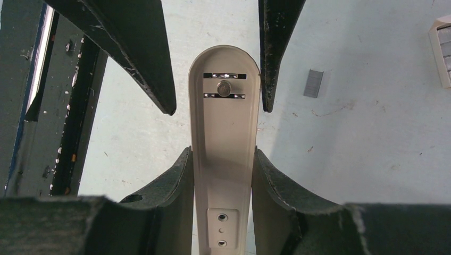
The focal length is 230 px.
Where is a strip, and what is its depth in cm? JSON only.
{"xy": [314, 83], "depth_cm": 22.4}
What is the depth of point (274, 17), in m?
0.083
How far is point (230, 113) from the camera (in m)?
0.129
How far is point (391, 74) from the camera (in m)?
0.212
